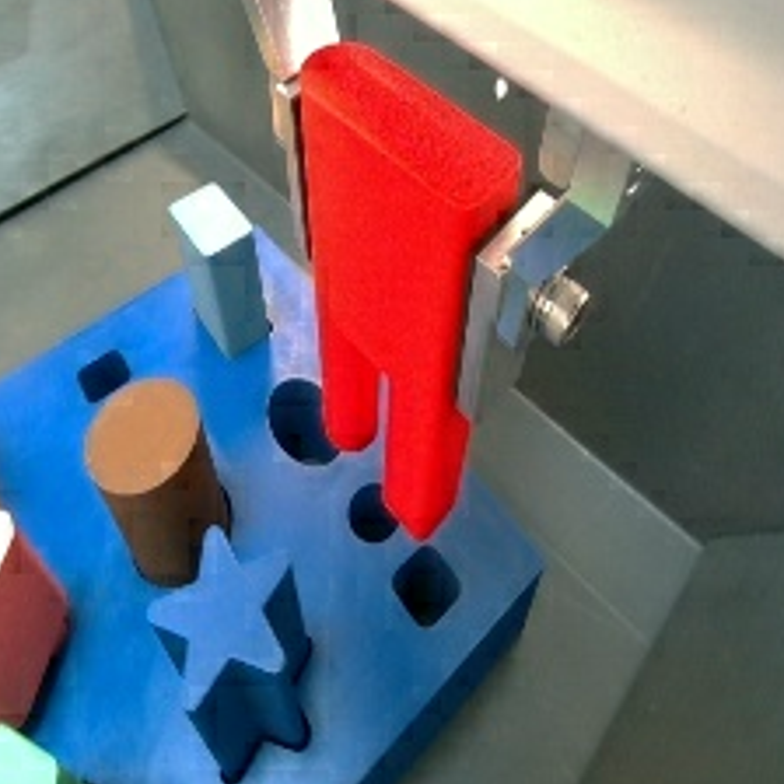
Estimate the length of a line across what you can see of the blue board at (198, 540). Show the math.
Actual size ≈ 23.4 cm
Edges: (41, 357), (398, 775)
Size in the image = √((398 − 41)² + (775 − 357)²) = 550 px
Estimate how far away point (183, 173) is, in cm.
46.1
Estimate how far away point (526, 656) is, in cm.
25.3
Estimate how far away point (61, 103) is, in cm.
45.5
